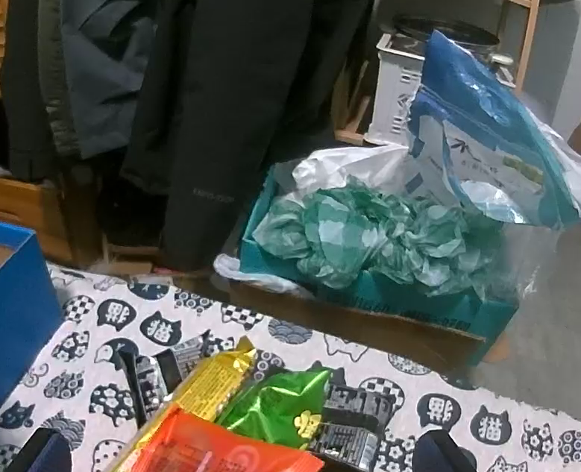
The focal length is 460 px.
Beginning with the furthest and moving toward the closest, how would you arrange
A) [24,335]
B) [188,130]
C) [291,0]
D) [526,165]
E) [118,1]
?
[118,1], [188,130], [291,0], [526,165], [24,335]

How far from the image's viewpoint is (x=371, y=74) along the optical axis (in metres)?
0.71

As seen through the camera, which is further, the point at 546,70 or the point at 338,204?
the point at 546,70

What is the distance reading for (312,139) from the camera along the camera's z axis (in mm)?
656

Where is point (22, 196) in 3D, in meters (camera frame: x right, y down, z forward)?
(-0.575, -0.106, 0.882)

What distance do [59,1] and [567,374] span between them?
1.21 metres

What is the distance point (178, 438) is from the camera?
0.834 ft

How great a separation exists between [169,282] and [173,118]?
0.922ft

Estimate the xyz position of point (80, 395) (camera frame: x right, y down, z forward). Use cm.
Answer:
(-17.0, 12.5, 32.7)

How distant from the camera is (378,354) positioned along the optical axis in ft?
1.28

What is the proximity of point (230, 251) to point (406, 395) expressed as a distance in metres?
0.30

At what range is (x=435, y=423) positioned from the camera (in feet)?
1.15

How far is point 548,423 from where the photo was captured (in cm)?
34.2

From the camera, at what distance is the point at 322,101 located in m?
0.64

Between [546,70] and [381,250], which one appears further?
[546,70]

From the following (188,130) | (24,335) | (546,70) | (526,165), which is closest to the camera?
(24,335)

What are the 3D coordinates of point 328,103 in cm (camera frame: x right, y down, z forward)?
(6.0, -20.5, 68.7)

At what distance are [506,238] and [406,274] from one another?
116 mm

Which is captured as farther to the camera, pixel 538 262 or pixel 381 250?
pixel 381 250

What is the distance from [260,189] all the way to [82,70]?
0.31m

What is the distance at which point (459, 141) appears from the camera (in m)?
0.44

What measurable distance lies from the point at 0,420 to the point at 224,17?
451 millimetres

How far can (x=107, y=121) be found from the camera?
647mm
